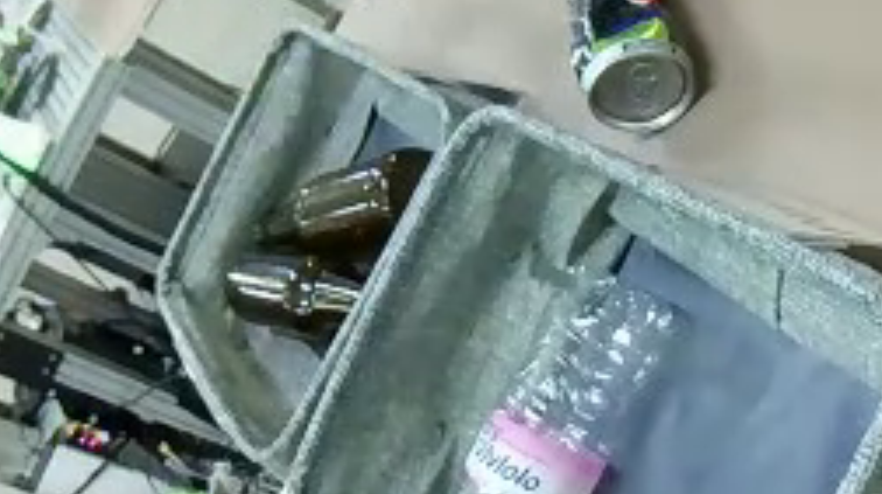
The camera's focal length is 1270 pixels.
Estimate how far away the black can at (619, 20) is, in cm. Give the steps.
Real size ≈ 5.2 cm
Endpoints: (571, 37), (667, 4)
Size in pixels = √((667 − 571)² + (37 − 4)²) = 102 px
Distance from the camera = focal length × real size ÷ size in pixels = 1270 × 5.2 ÷ 102 = 64.7 cm
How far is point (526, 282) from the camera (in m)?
0.609
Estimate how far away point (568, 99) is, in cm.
72.5
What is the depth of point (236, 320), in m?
0.867
